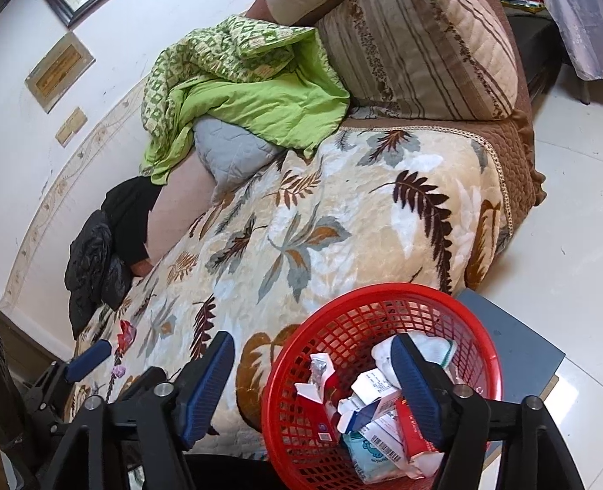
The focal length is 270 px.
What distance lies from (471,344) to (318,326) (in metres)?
0.15

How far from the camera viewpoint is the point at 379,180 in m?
0.37

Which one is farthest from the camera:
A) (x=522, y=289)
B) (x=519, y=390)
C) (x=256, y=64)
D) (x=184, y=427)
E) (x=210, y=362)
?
(x=256, y=64)

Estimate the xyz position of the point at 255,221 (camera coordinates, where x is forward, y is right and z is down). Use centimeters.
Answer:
(53.2, -9.2, -4.7)

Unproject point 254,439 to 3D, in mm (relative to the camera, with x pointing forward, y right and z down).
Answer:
(281, -65, 254)

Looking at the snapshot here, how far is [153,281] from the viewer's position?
0.71 m

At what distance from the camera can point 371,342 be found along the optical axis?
0.903ft

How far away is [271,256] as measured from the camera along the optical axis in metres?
0.41

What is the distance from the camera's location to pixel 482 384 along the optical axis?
5.69 inches

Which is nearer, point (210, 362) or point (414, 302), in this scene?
point (210, 362)

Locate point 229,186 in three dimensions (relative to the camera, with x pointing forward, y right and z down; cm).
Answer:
(75.6, -21.1, -17.3)

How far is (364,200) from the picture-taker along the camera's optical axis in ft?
1.19

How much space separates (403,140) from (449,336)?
32.8 cm

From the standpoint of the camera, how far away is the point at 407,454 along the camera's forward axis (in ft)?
0.55

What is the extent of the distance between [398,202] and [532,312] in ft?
1.55

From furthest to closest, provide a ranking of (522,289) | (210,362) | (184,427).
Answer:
(522,289) > (210,362) > (184,427)

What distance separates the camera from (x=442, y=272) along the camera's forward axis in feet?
1.02

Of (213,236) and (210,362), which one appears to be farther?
(213,236)

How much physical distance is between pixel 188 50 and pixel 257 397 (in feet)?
3.29

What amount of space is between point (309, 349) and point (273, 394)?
0.06 m

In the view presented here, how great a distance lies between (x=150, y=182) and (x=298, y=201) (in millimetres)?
691

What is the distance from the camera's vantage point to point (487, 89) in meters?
0.28

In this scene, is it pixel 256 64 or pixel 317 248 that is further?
pixel 256 64
